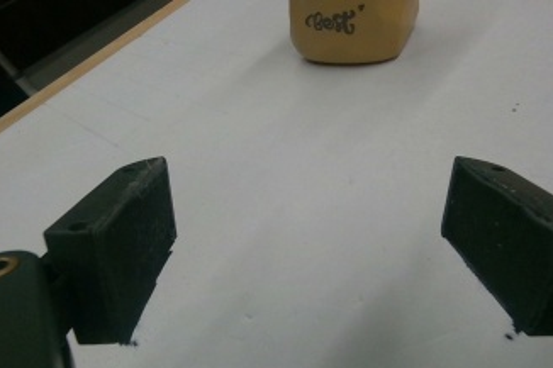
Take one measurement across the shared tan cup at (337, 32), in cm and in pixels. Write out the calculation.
Physical size ~ 7.7 cm
Endpoints: (290, 32), (411, 32)
Size in pixels = 411 - 290 = 121 px
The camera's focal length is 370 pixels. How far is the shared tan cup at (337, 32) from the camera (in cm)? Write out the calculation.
Depth = focal length * physical size / size in pixels = 370 * 7.7 / 121 = 23.5 cm
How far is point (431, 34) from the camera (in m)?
0.24
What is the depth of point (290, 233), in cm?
17.0
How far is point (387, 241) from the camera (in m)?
0.15
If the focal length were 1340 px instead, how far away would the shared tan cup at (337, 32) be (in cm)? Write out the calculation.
Depth = focal length * physical size / size in pixels = 1340 * 7.7 / 121 = 85.3 cm
